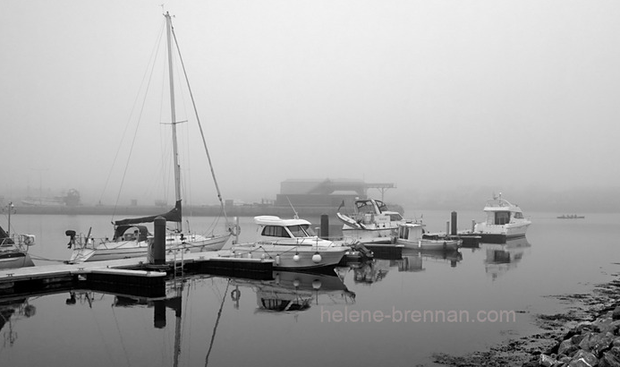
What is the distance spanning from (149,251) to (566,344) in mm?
19655

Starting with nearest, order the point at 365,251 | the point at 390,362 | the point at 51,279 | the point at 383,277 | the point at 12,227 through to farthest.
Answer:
1. the point at 390,362
2. the point at 51,279
3. the point at 383,277
4. the point at 365,251
5. the point at 12,227

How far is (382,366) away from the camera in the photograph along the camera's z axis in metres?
11.6

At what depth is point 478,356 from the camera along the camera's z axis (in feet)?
39.5

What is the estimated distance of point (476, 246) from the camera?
45733 millimetres

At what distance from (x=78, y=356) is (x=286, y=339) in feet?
18.0

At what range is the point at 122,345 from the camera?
45.7 ft

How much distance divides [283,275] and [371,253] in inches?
328

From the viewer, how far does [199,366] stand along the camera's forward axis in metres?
12.0

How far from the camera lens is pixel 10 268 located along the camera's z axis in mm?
23486

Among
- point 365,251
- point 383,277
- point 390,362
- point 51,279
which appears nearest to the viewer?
point 390,362

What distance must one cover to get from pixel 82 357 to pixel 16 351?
1.96m

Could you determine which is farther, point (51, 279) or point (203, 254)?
point (203, 254)

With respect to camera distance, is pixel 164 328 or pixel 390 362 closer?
pixel 390 362

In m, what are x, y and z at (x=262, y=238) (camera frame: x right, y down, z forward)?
(-2.70, 3.16, 28.15)

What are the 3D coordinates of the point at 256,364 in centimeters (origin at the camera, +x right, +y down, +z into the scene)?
(-131, 444, 1205)

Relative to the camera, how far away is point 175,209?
3006 centimetres

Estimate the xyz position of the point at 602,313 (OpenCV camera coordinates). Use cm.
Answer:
(950, 423, 1561)

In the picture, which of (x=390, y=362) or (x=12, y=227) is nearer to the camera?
(x=390, y=362)

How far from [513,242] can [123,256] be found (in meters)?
41.3

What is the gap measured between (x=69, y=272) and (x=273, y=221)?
34.0ft

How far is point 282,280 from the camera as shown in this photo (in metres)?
24.8

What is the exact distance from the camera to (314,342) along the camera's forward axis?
13935mm
